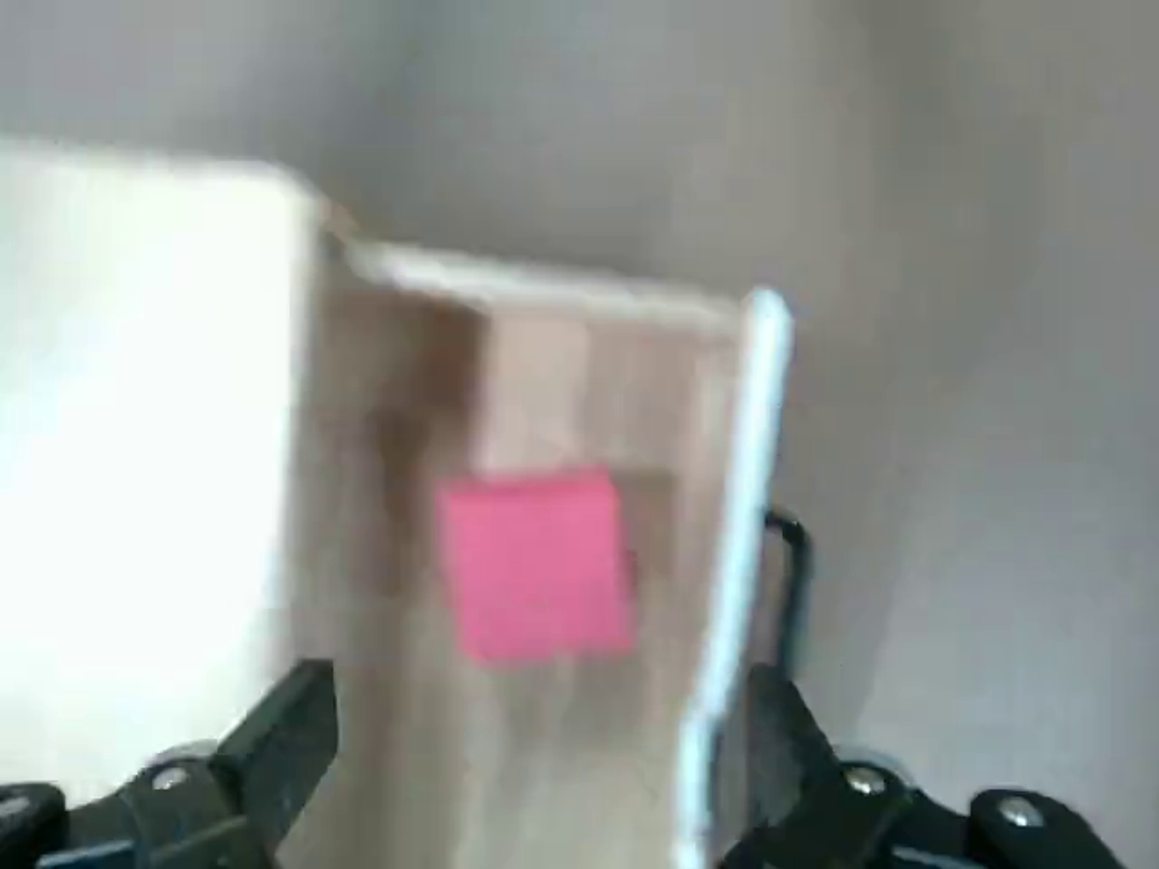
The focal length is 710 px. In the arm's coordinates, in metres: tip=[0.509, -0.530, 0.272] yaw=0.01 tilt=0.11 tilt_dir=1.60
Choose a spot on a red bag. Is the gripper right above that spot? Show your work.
Red bag: at (540, 562)
Spot straight below the gripper: (566, 573)
Gap right in the image ≈ -0.009 m
Gap up in the image ≈ 0.004 m
Image right, in the arm's axes = (cos(yaw), sin(yaw)) = (cos(0.01), sin(0.01)) = (1.000, 0.010)
Image up, in the arm's axes = (-sin(yaw), cos(yaw)) = (-0.010, 1.000)
Move = gap right × image right + gap up × image up = -0.009 × (1.000, 0.010) + 0.004 × (-0.010, 1.000) = (-0.009, 0.004) m
New position = tip + move = (0.509, -0.530) + (-0.009, 0.004) = (0.500, -0.526) m
Length of the move = √((-0.009)² + 0.004²) = 0.010 m
Lined up (within 0.02 m)? 0.010 < 0.02, so yes
